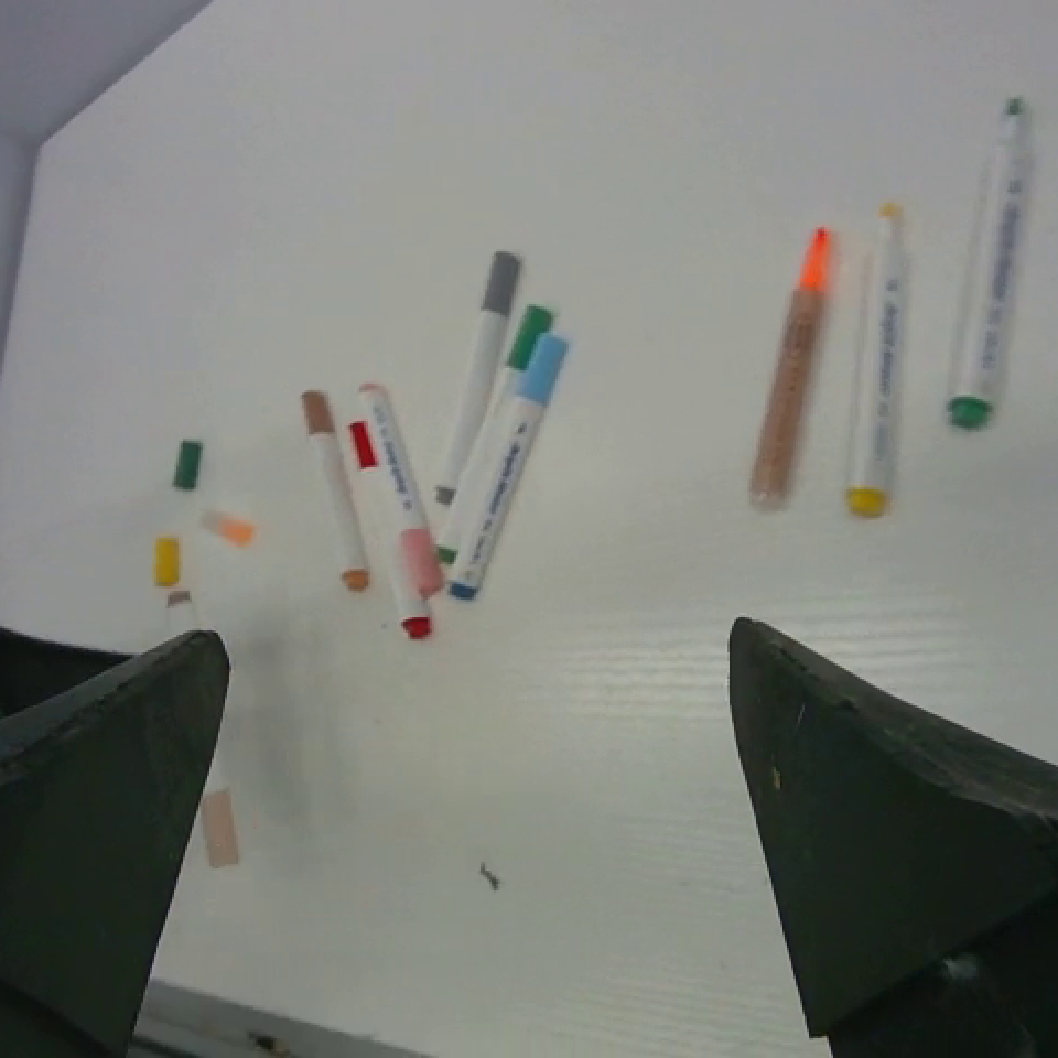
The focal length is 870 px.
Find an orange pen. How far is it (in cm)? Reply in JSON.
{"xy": [792, 364], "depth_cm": 30.9}
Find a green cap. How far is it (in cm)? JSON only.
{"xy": [188, 463], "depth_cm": 54.5}
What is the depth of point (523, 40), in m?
0.446
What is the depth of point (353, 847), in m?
0.396
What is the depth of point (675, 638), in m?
0.322
